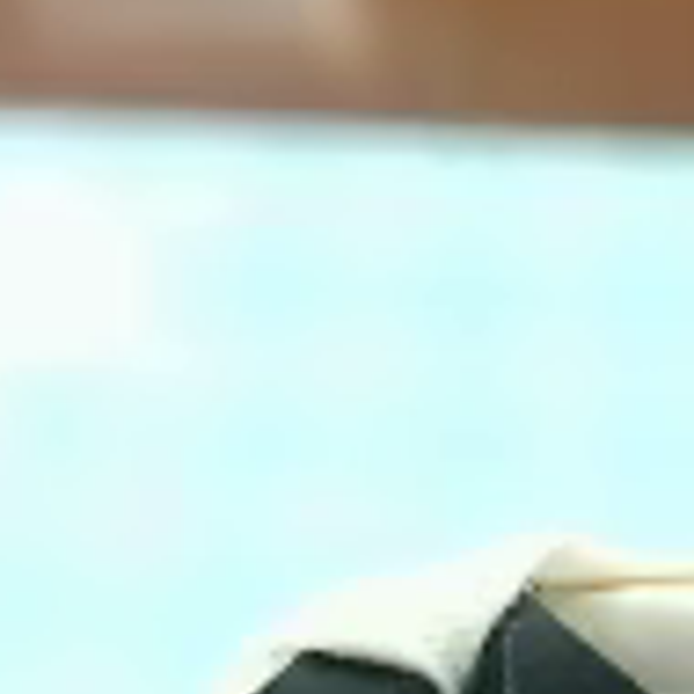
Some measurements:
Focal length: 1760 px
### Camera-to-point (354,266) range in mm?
718

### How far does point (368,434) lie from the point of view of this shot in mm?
670

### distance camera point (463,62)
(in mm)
782

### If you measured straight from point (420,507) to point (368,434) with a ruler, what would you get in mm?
37

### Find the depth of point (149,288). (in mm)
719

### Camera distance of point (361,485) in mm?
657

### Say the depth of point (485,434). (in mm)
676

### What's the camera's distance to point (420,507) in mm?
651

